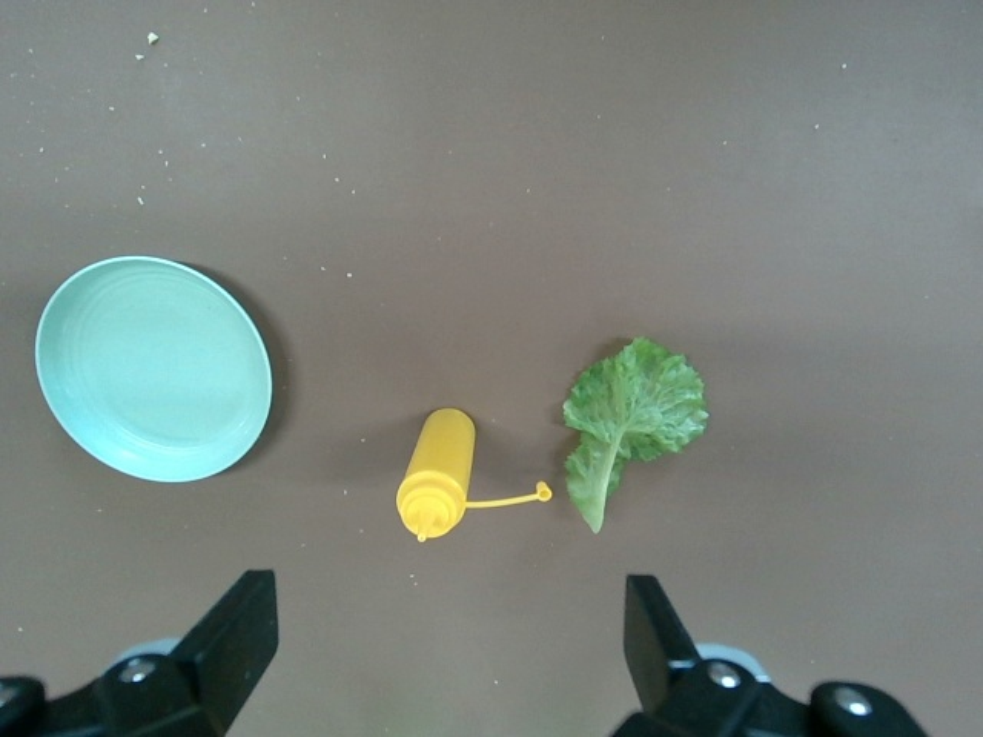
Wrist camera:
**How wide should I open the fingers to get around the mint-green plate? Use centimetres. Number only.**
19.7

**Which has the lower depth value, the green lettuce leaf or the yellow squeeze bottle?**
yellow squeeze bottle

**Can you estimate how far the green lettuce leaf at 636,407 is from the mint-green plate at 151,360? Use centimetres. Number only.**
42.5

